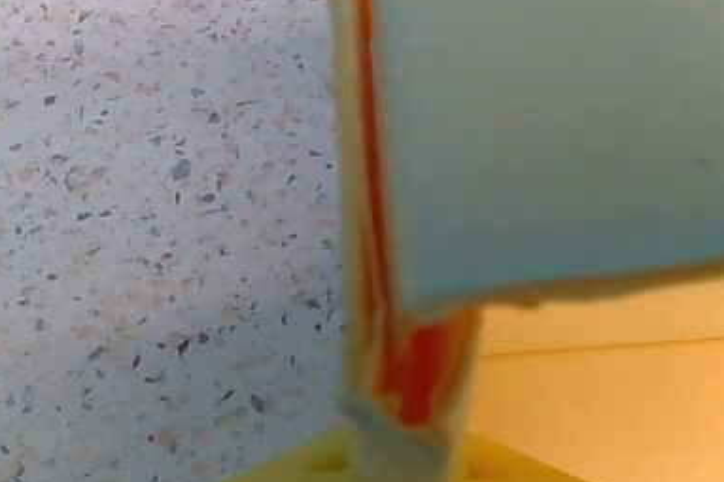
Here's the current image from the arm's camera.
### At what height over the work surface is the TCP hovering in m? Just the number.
0.038

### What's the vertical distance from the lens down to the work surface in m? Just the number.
0.136

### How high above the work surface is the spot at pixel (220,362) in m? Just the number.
0.000

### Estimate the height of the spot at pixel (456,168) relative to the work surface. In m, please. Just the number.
0.100

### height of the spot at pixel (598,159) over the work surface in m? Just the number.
0.100

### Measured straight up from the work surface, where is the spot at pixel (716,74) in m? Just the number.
0.100

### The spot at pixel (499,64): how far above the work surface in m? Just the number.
0.100

